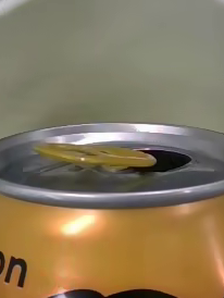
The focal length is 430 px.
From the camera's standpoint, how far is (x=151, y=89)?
30.7 centimetres

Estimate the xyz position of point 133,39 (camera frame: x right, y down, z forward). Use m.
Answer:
(0.012, -0.062, 0.257)

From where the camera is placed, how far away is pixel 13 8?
207 millimetres

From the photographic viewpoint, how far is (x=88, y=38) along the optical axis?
0.254 m

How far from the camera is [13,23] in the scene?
0.216m

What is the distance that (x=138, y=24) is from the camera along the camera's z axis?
243mm

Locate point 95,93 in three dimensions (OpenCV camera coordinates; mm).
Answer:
(-12, -39, 314)

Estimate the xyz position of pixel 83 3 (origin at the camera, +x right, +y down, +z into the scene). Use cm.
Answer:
(-1.4, -7.1, 22.4)

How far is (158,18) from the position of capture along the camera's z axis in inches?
9.31

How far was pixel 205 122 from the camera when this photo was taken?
302 mm

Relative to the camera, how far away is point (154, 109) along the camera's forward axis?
1.072 feet

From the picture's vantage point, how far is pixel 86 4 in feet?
0.739
